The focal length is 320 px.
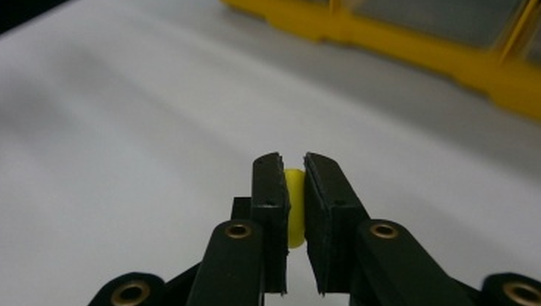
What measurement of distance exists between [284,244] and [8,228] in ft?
0.69

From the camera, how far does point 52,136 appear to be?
0.25m

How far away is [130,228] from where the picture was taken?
186mm

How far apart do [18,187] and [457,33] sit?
12.21 inches

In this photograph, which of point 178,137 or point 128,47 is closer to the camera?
point 178,137

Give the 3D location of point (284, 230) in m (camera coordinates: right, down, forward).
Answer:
(0.003, 0.019, 0.077)

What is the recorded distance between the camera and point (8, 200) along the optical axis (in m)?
0.21

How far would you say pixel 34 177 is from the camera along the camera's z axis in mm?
223

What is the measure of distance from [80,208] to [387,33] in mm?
237

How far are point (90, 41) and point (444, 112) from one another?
0.34 metres

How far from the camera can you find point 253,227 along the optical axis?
2.84 inches

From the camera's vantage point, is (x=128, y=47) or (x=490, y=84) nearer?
(x=490, y=84)

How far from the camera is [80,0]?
39.7 cm

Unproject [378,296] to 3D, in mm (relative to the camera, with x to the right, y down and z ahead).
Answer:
(20, 27, 59)

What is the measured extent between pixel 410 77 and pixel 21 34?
41.7 cm

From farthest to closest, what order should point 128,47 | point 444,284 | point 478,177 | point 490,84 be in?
point 128,47 → point 490,84 → point 478,177 → point 444,284

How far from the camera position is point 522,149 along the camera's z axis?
0.18m

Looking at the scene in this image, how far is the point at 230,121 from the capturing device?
0.23 meters

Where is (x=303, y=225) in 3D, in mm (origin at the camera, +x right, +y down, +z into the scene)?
(10, 21, 93)

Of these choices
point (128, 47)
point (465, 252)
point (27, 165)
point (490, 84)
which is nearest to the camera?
point (465, 252)

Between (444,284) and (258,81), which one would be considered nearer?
(444,284)

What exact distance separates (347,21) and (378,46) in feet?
0.10

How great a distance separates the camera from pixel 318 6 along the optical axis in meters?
0.26
